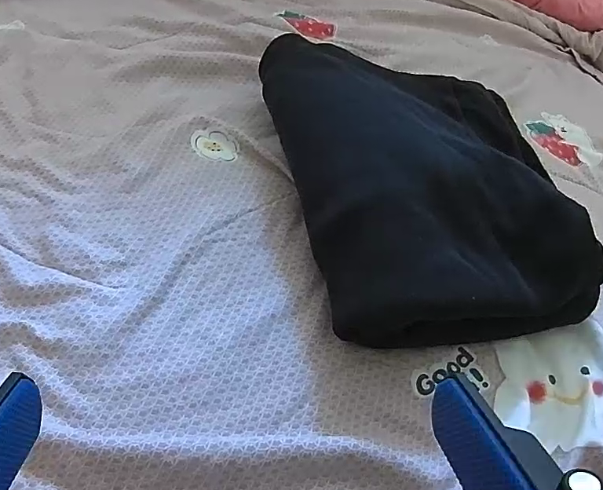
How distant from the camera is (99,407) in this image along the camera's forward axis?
20.1 cm

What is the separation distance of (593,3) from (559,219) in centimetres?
61.6

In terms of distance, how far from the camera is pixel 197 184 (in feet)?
1.02

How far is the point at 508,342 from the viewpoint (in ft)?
0.92

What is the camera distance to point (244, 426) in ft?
0.70

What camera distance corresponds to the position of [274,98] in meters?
0.34

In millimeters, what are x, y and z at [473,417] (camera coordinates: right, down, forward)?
(38, 37, 97)

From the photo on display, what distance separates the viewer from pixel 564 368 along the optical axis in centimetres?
27.8

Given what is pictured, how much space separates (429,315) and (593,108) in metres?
0.50

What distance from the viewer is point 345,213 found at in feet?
0.85

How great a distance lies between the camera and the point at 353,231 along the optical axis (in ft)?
0.83

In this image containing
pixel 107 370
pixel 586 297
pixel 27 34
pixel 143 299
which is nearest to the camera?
pixel 107 370

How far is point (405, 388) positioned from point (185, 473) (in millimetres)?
122

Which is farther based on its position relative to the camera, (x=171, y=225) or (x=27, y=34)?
(x=27, y=34)

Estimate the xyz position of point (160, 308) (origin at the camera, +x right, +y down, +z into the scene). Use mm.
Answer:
(-73, 34, 244)

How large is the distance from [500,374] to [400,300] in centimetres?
9.2

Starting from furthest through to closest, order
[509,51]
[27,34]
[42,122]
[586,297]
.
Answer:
1. [509,51]
2. [27,34]
3. [42,122]
4. [586,297]

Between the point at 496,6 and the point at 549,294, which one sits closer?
the point at 549,294

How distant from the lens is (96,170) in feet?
0.98

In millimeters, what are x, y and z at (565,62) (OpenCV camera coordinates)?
(416, -275, 629)

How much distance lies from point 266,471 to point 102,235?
0.16 meters

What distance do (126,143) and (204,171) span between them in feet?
0.20
